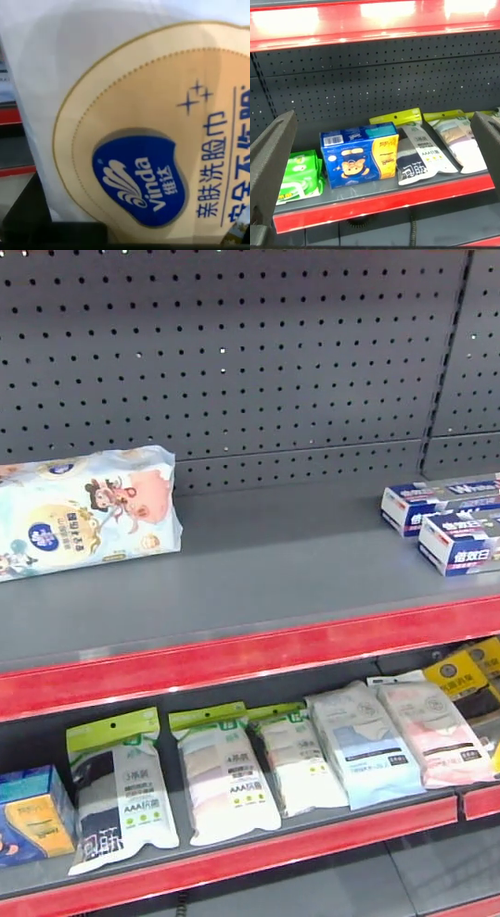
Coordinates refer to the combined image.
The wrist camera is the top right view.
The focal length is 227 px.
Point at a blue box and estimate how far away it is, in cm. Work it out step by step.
Position in the image: (359, 152)
Endpoints: (324, 161), (396, 149)
Apparent span = sqrt((396 - 324)**2 + (161 - 149)**2) = 73 px
Actual span ~ 15.6 cm
Distance from the camera = focal length * actual span / apparent span = 227 * 15.6 / 73 = 48.5 cm
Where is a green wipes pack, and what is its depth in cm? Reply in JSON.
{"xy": [296, 183], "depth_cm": 46.3}
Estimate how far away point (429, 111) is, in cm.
73.3
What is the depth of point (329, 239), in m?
0.752
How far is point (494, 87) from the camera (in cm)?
73.0
